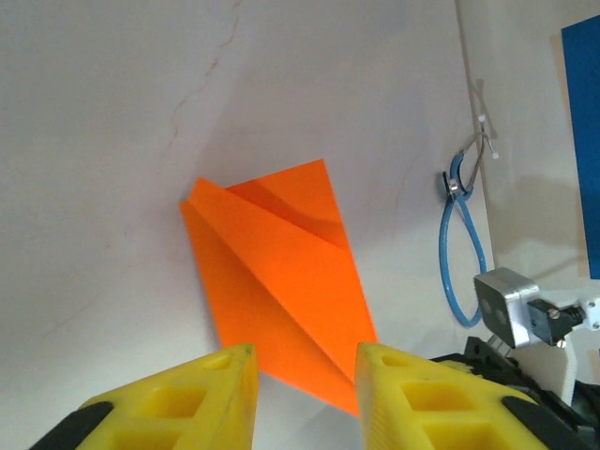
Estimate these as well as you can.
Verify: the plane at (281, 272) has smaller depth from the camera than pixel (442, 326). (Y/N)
Y
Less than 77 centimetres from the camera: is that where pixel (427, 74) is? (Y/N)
Y
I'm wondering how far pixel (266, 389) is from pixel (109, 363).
Taking depth into account, pixel (109, 363) and pixel (266, 389) are 119 millimetres apart.
